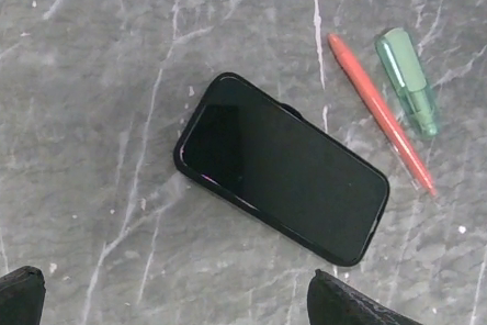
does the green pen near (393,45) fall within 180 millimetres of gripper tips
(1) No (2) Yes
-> (1)
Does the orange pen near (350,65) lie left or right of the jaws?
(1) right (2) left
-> (1)
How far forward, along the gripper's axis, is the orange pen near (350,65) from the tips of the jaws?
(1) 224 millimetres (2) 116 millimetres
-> (1)
